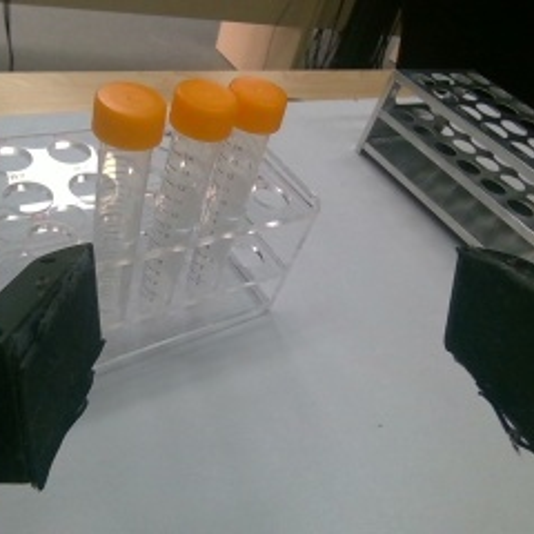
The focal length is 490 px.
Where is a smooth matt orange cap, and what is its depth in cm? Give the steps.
Position in the image: (261, 96)
Endpoints: (239, 104), (285, 104)
Size in the image = 285 − 239 = 46 px
Physical size ≈ 1.6 cm
Distance = focal length × physical size ÷ size in the image = 490 × 1.6 ÷ 46 = 17.0 cm
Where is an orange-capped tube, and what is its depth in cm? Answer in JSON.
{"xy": [127, 123], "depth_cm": 13.4}
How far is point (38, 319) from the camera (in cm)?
7.1
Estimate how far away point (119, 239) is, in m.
0.169
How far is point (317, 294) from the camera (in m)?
0.278
